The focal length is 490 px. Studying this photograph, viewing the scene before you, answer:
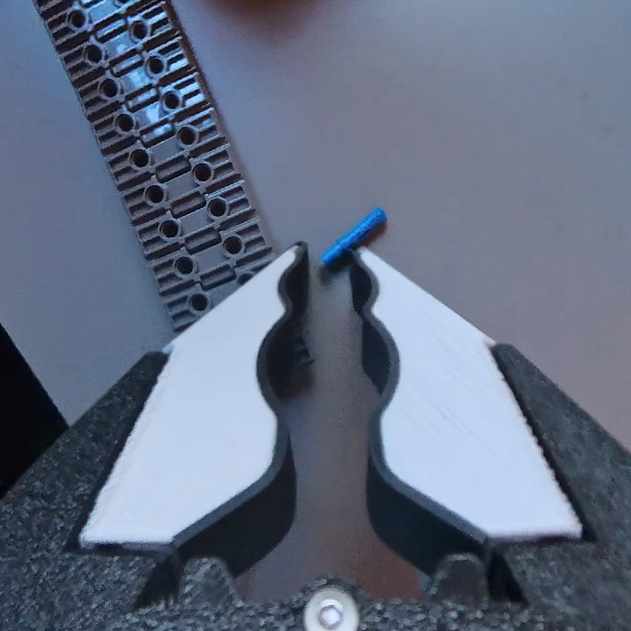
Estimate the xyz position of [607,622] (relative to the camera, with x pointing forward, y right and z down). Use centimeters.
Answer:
(5.5, 3.3, 3.4)

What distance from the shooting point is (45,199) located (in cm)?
16.4

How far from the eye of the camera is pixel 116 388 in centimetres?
8.8

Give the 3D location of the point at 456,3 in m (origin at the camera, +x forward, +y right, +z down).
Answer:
(0.147, 0.044, -0.097)

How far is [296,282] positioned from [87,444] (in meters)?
0.065

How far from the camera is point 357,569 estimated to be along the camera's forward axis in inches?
6.08

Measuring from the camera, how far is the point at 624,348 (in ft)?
0.473

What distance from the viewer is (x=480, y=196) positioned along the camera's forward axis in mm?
148

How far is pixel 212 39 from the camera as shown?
15.6 centimetres

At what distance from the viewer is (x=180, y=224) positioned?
15.4 centimetres

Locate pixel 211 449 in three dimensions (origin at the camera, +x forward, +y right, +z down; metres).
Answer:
(0.076, -0.016, 0.020)

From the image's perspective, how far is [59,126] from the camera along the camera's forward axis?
0.533 ft

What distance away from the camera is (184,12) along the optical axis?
157 mm

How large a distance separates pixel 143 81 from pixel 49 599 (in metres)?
0.145
